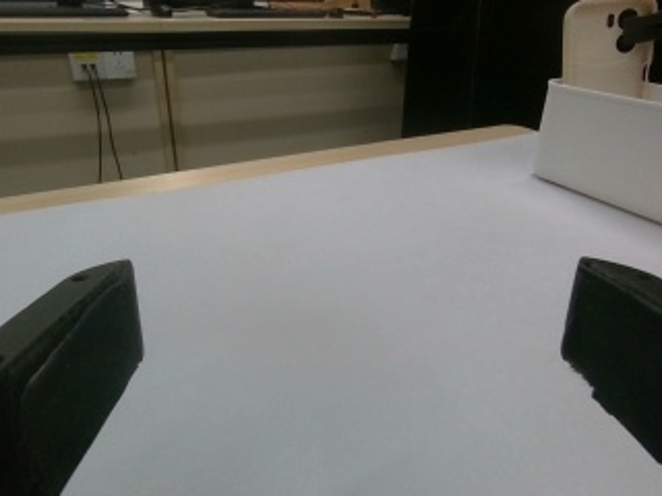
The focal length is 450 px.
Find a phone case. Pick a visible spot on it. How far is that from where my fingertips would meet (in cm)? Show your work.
Where the fingertips would meet: at (347, 274), depth ≈ 11.2 cm
Phone case: at (603, 69), depth ≈ 43.5 cm
Forward = object depth − fingertip depth = 43.5 − 11.2 = 32.3 cm
Right of the fingertips ≈ 28.1 cm
Down from the fingertips ≈ -18.1 cm
Distance = √(forward² + right² + down²) = √(32.3² + 28.1² + (-18.1)²) = 46.5 cm
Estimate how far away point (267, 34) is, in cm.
109.6
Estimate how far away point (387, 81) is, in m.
1.795
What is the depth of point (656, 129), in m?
0.351
